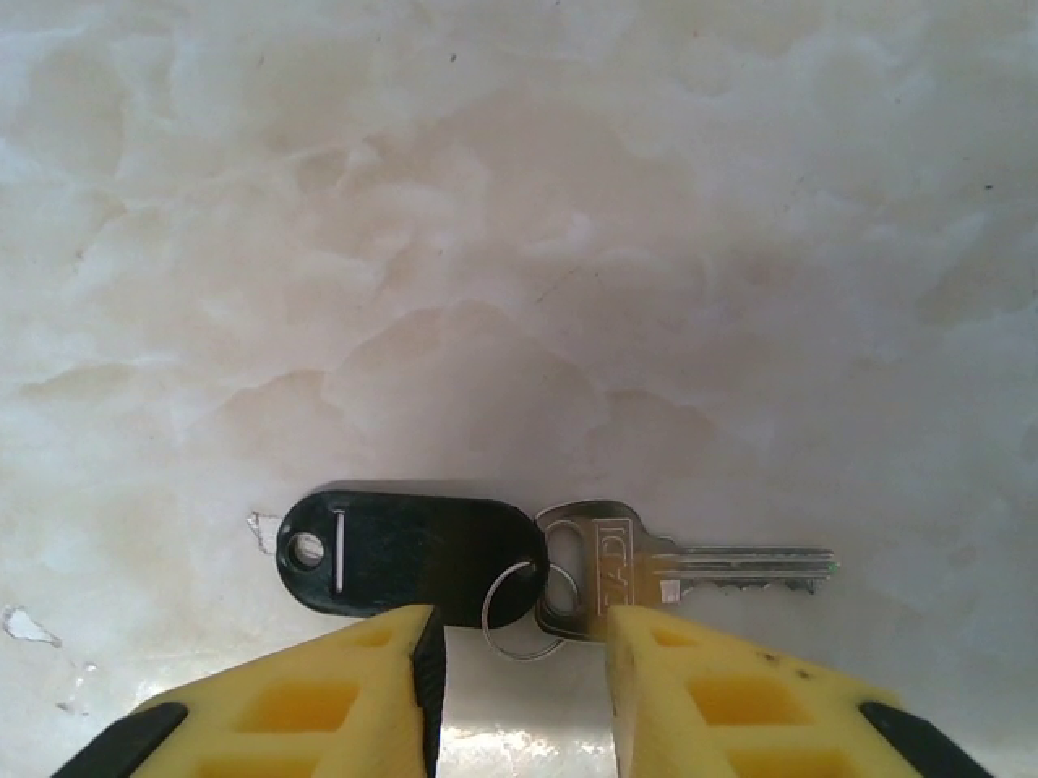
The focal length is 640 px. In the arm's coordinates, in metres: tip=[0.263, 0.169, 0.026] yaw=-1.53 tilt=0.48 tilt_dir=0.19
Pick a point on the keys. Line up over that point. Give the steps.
Keys: at (568, 551)
Spot straight below the gripper: (530, 600)
Offset right in the image: about 0.006 m
Offset up in the image: about 0.008 m
Image right, in the arm's axes = (cos(yaw), sin(yaw)) = (cos(-1.53), sin(-1.53)) = (0.041, -0.999)
Image up, in the arm's axes = (-sin(yaw), cos(yaw)) = (0.999, 0.041)
Move = offset right * image right + offset up * image up = 0.006 * (0.041, -0.999) + 0.008 * (0.999, 0.041) = (0.008, -0.006) m
Goal = tip + move = (0.263, 0.169) + (0.008, -0.006) = (0.271, 0.163) m
Length of the move = sqrt(0.008^2 + (-0.006)^2) = 0.010 m
Lined up already (within 0.02 m)? 0.010 < 0.02, so yes
